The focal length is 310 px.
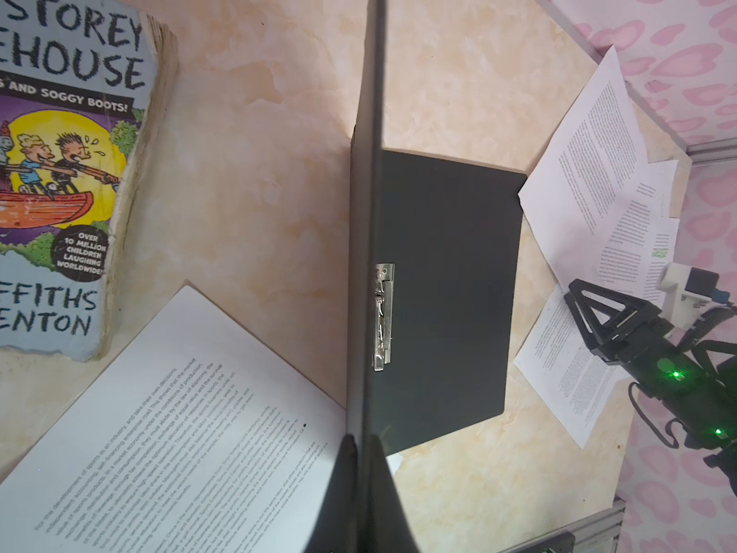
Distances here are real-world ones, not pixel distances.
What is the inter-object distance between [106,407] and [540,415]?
549mm

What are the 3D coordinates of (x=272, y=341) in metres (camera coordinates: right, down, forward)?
(-0.085, 0.053, 0.269)

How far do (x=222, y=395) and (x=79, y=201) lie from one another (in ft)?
0.534

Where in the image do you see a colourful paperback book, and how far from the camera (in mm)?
(24,167), 163 mm

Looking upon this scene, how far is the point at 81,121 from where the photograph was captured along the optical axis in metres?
0.170

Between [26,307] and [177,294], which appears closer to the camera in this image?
[26,307]

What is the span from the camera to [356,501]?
6.9 centimetres

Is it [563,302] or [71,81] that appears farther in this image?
[563,302]

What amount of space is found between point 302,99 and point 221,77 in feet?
0.203

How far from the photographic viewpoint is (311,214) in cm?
27.3

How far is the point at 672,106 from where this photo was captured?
1.872 feet

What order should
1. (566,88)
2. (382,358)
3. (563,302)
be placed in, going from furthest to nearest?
(563,302)
(566,88)
(382,358)

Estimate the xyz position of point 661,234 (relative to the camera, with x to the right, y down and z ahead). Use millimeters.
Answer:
(571, -76, 621)

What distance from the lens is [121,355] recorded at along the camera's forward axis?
0.217 metres

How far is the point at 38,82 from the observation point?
16.2cm

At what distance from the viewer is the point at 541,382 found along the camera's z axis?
48.5cm

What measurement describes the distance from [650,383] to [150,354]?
1.714 ft

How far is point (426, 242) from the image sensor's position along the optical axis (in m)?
0.337
